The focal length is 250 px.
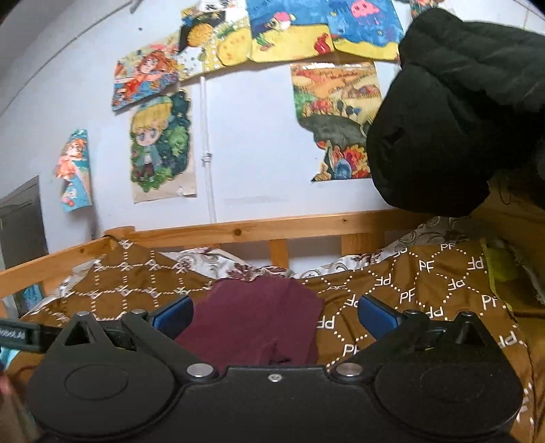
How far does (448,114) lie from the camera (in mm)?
285

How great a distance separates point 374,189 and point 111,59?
3.574 feet

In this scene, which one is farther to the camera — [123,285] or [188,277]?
[188,277]

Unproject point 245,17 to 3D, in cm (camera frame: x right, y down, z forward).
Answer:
(-9.8, -68.0, 58.3)

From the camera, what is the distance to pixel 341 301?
1.423 feet

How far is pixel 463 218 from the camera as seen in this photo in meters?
0.447

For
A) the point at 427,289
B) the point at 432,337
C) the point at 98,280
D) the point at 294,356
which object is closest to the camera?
the point at 432,337

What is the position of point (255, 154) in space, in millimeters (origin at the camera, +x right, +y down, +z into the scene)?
(-56, -216, 683)

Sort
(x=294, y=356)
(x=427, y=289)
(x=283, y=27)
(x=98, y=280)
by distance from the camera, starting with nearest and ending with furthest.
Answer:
(x=294, y=356)
(x=427, y=289)
(x=98, y=280)
(x=283, y=27)

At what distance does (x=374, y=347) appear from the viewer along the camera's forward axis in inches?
2.57

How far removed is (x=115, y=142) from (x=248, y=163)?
19.86 inches

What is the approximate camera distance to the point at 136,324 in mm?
72

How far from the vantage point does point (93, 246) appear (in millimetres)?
612

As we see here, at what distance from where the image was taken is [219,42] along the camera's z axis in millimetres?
608

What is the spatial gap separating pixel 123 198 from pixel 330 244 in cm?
68.5

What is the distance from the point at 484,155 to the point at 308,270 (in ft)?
1.661

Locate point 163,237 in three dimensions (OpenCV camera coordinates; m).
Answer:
(-0.327, 0.012, 0.690)

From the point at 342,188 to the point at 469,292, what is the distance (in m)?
0.436

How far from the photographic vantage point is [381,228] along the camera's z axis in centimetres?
60.4

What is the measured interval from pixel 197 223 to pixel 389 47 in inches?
31.50

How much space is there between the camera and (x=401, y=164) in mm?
365

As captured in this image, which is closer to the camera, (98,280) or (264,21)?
(98,280)
